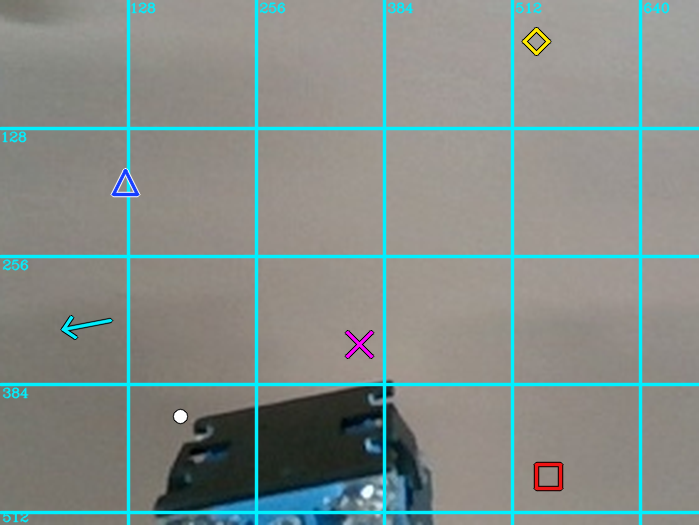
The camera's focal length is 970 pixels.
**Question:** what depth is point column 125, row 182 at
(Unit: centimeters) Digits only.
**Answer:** 23.1

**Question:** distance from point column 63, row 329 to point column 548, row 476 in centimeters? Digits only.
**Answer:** 13.0

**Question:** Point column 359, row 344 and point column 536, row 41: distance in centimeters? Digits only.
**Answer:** 8.5

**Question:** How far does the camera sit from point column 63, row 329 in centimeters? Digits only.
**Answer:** 24.2

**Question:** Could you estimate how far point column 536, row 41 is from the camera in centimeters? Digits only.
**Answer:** 22.1

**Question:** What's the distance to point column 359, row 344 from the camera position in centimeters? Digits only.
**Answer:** 24.3

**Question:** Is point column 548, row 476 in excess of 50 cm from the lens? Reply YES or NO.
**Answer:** NO

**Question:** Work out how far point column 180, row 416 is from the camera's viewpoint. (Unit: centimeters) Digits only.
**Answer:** 24.8

